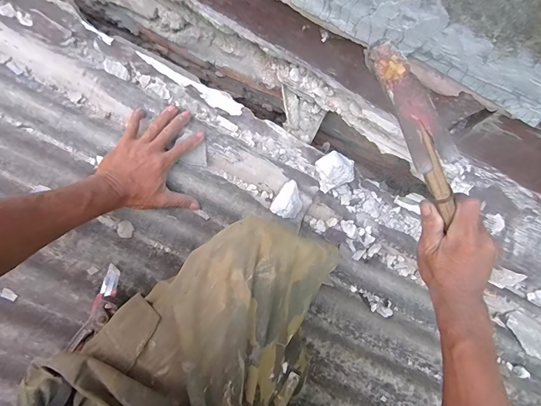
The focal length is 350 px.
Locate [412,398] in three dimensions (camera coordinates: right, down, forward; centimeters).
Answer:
(26.1, 35.8, 62.6)

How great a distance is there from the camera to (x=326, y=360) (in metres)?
0.598

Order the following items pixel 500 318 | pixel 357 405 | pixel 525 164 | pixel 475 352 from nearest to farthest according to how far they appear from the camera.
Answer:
pixel 475 352 < pixel 525 164 < pixel 357 405 < pixel 500 318

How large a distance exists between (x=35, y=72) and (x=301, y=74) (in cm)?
41.8

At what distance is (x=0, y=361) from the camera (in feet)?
1.666

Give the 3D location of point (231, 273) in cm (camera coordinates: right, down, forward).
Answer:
(-4.7, 8.6, 42.8)

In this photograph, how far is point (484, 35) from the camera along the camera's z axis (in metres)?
0.348

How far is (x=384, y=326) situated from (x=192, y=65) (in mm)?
642

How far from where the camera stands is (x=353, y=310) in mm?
606

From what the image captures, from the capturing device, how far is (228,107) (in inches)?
23.10

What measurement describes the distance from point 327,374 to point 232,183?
0.373 m

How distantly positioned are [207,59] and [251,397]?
58.9 centimetres

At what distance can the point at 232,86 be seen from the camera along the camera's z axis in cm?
77.0

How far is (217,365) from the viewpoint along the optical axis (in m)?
0.401

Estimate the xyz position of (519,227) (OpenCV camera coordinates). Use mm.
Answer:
(469, 46, 632)

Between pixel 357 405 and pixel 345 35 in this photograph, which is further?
pixel 357 405

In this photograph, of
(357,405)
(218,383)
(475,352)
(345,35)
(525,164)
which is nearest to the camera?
(475,352)

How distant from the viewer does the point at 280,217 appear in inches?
23.43

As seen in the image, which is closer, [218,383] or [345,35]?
[218,383]

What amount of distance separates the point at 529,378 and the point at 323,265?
0.538 m

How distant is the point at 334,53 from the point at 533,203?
46.1 centimetres

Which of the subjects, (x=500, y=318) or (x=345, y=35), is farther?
(x=500, y=318)

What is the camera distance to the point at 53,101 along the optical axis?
535mm
